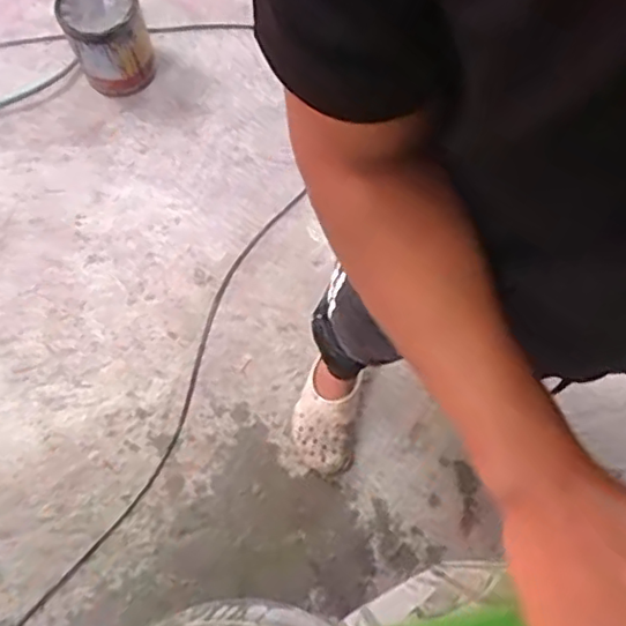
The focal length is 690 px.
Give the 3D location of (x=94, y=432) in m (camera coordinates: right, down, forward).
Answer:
(-0.398, 0.214, 1.256)

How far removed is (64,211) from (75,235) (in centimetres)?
6.1

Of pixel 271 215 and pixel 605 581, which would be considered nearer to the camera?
pixel 605 581

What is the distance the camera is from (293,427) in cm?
124.9

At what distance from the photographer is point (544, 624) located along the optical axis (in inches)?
13.92

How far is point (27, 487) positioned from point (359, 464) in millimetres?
589

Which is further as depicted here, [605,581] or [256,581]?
[256,581]

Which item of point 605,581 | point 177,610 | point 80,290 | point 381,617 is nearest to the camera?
point 605,581

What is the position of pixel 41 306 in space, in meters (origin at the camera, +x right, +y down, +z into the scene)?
(-0.526, -0.014, 1.312)

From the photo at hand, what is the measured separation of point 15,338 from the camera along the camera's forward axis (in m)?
1.30

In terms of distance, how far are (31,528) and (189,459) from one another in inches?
11.49

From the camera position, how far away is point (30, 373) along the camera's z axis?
4.218 feet

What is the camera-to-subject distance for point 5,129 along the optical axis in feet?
4.64

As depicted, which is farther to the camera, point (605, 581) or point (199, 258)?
point (199, 258)

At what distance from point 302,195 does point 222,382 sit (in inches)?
16.63

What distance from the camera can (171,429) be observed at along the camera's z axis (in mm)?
1272

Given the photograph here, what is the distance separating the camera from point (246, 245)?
1388mm

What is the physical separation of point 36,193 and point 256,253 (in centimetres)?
47.7

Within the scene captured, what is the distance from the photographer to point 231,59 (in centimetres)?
143.8

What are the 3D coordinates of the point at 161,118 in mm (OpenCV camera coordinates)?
(-317, -406, 1390)

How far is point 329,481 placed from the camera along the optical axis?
1244mm

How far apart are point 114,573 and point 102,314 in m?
0.45

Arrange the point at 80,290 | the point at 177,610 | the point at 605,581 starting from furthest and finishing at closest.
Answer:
the point at 80,290 → the point at 177,610 → the point at 605,581
